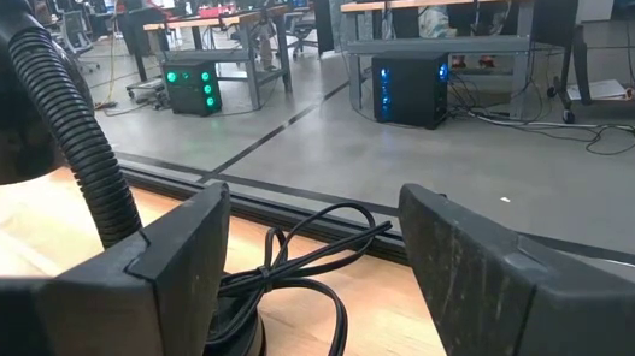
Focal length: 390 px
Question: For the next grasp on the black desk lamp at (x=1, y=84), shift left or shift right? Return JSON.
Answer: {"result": "left"}

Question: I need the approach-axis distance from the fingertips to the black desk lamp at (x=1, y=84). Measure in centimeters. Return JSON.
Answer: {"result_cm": 13.0}

